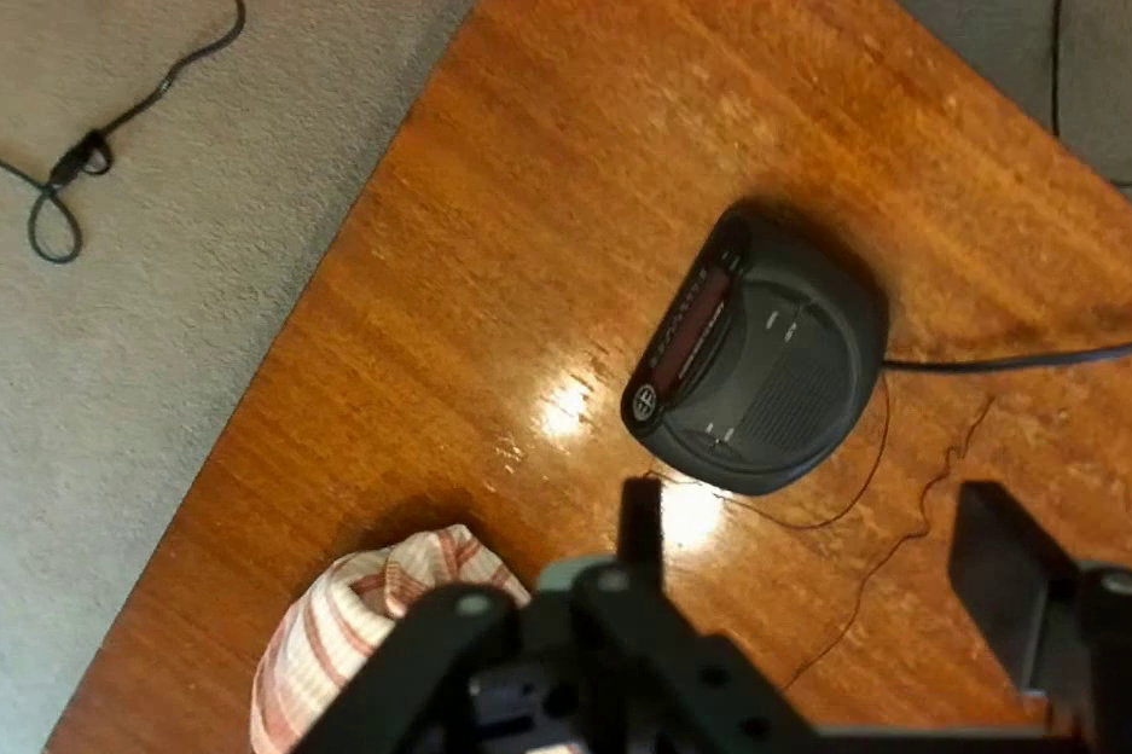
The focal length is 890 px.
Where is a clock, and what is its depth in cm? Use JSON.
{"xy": [773, 364], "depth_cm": 42.3}
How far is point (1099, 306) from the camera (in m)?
0.432
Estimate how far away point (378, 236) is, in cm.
49.2
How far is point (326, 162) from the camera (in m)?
1.326
